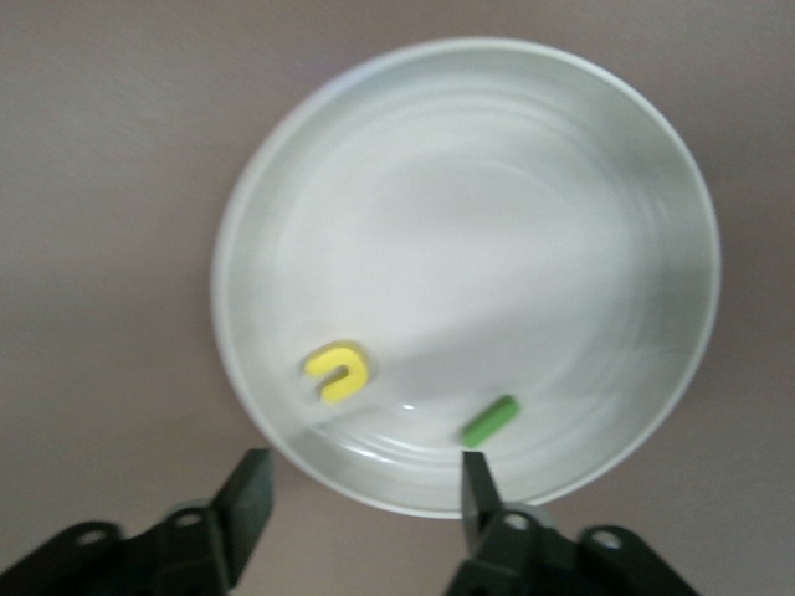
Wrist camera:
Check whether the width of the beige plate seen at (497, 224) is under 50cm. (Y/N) Y
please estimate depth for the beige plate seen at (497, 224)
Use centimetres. Roughly 19.9cm.
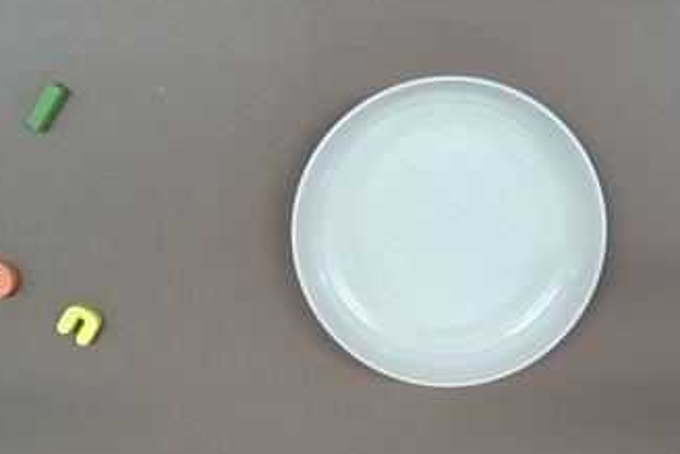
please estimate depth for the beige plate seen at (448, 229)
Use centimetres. Roughly 52.2cm.
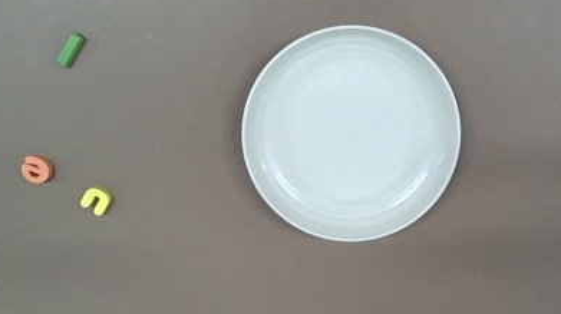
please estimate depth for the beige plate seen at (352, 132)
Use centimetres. Roughly 52.0cm.
